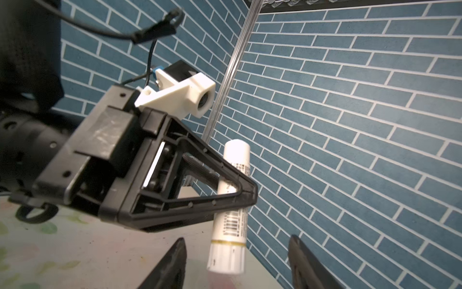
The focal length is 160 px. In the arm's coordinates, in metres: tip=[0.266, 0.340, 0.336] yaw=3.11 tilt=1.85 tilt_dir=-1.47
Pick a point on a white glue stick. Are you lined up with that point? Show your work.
White glue stick: at (231, 220)
Going straight down, the gripper lands at: (221, 269)
Offset right in the picture: about -0.003 m
Offset up in the picture: about 0.017 m
Picture right, in the arm's axes = (cos(yaw), sin(yaw)) = (cos(3.11), sin(3.11)) = (-1.000, 0.032)
Picture up, in the arm's axes = (-sin(yaw), cos(yaw)) = (-0.032, -1.000)
Move = offset right * picture right + offset up * picture up = -0.003 * (-1.000, 0.032) + 0.017 * (-0.032, -1.000) = (0.002, -0.017) m
Goal = tip + move = (0.266, 0.340) + (0.002, -0.017) = (0.268, 0.323) m
Length of the move = sqrt(0.002^2 + (-0.017)^2) = 0.017 m
Lined up (within 0.02 m)? 0.017 < 0.02, so yes
